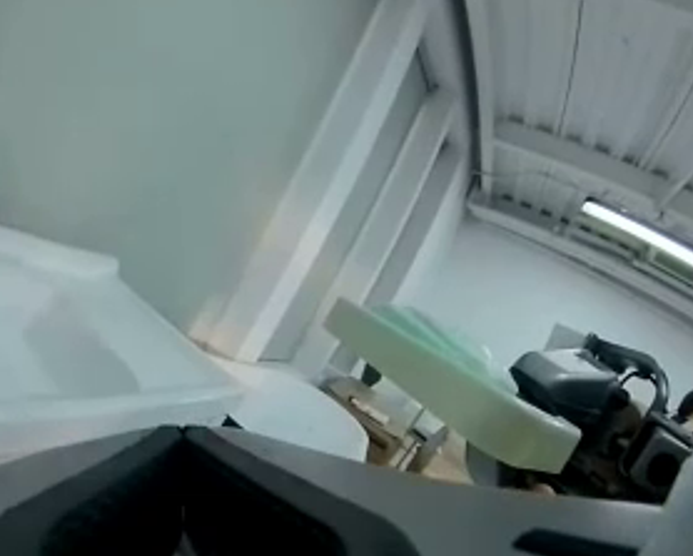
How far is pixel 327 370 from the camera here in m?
2.684

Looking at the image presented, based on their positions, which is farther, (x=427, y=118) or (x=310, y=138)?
(x=427, y=118)

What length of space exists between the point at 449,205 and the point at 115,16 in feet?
10.439

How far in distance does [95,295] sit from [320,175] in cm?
111.9

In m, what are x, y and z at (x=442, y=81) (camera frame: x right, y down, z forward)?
(0.696, -1.244, 2.429)

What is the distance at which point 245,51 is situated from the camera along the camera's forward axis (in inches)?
41.55

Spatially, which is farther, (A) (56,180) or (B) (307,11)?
(B) (307,11)

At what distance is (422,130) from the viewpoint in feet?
8.200

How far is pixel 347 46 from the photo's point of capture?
1533 millimetres

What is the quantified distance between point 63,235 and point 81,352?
44.2cm

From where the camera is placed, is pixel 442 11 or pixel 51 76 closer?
pixel 51 76

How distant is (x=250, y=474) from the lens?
80mm

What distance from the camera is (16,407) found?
241 millimetres

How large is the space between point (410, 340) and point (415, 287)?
11.611 ft

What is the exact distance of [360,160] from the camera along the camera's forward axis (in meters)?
1.689

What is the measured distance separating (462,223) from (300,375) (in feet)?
8.485

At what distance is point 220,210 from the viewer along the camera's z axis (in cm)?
127.3

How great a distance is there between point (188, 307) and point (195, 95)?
791 millimetres

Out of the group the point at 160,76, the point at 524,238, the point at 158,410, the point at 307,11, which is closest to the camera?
the point at 158,410

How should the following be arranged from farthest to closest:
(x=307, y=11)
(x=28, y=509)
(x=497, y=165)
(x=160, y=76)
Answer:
(x=497, y=165) > (x=307, y=11) > (x=160, y=76) > (x=28, y=509)

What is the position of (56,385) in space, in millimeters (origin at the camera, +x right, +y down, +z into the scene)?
(-464, 199, 490)

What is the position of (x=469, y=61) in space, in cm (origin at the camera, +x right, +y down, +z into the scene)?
(90.9, -138.3, 243.5)

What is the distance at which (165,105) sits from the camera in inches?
34.86
